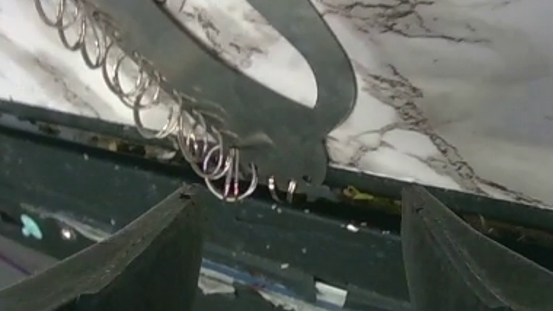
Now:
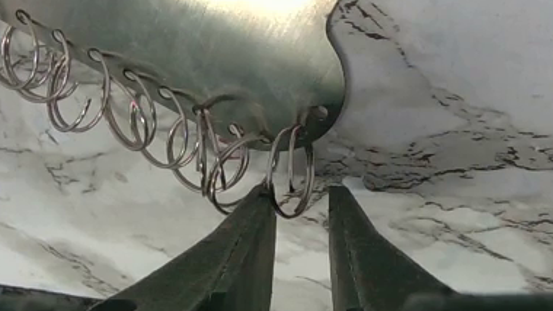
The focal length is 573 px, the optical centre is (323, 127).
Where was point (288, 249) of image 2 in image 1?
hidden
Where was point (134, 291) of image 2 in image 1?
on the gripper
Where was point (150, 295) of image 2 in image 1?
on the gripper
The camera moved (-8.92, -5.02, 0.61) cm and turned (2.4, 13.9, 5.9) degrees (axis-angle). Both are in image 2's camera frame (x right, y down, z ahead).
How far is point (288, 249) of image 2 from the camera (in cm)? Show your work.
Same point in image 1: hidden, so can't triangulate
Depth ≈ 18.1 cm
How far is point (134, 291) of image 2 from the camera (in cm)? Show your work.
Same point in image 1: it moves with the camera, so can't triangulate
Depth ≈ 8.3 cm
